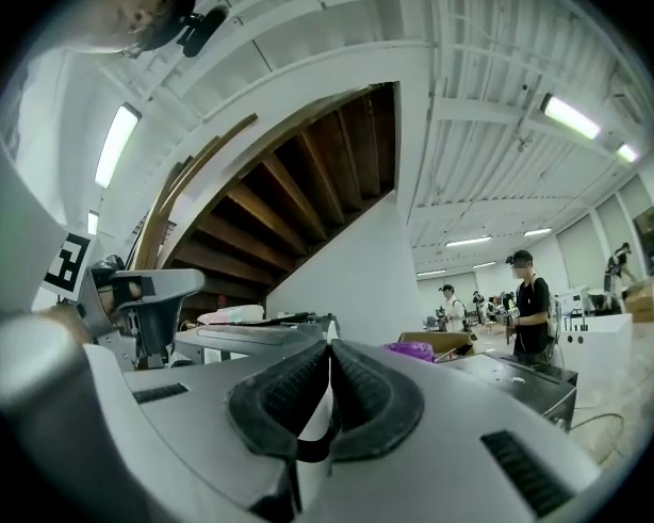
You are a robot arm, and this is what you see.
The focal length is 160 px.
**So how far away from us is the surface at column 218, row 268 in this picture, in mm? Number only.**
1192

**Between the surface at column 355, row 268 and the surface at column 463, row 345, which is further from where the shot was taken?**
surface at column 355, row 268

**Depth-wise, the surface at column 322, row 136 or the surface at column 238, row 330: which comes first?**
surface at column 238, row 330

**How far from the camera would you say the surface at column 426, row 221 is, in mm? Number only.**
2750

